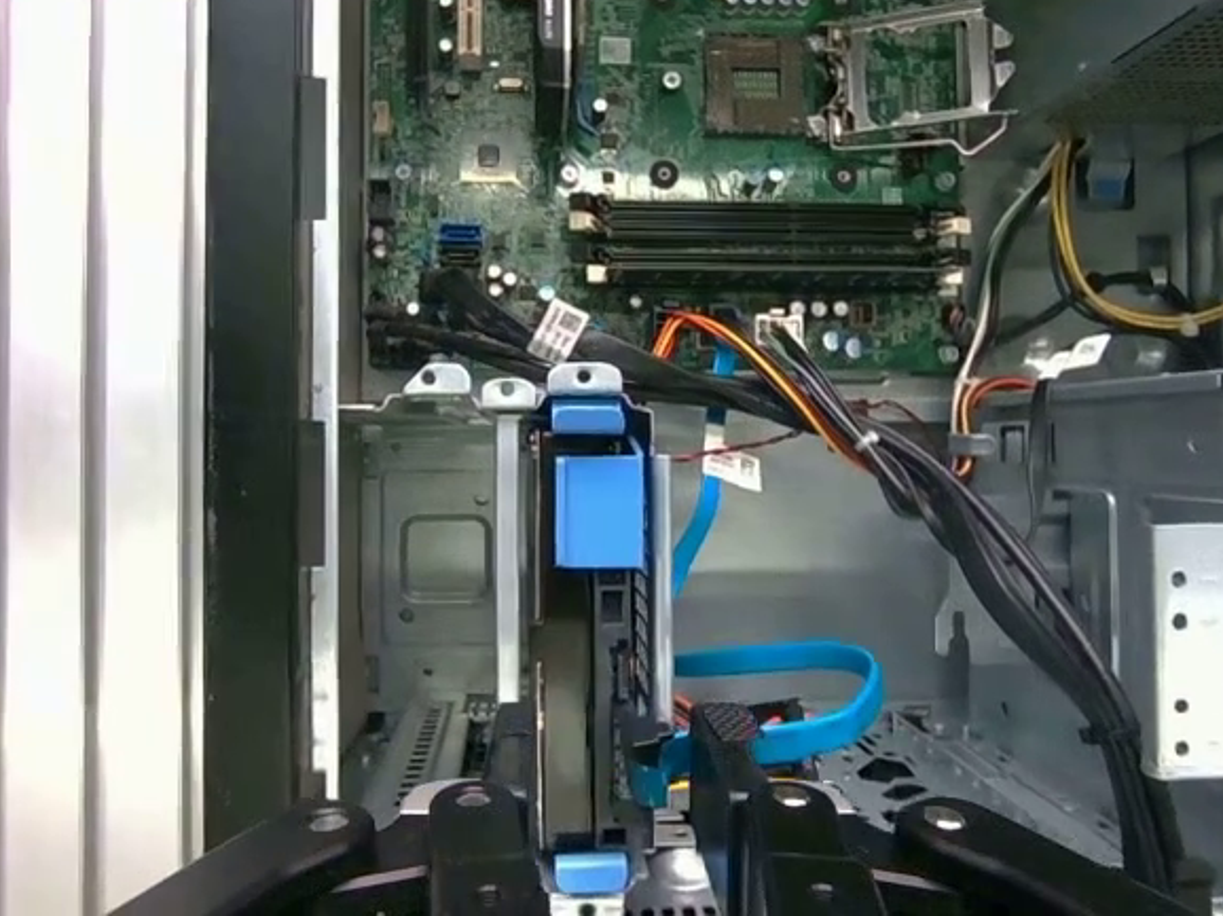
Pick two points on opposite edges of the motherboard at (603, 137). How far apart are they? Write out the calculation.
Real span ≈ 22.9 cm
Edges: (371, 137), (938, 137)
Span in pixels = 938 - 371 = 567 px
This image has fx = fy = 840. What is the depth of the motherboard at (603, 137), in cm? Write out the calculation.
Depth = focal length × real span / span in pixels = 840 × 22.9 / 567 = 33.9 cm
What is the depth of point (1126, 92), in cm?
29.1
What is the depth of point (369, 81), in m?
0.336
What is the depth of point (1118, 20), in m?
0.266
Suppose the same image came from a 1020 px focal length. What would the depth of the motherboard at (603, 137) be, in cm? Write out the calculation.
Depth = focal length × real span / span in pixels = 1020 × 22.9 / 567 = 41.2 cm
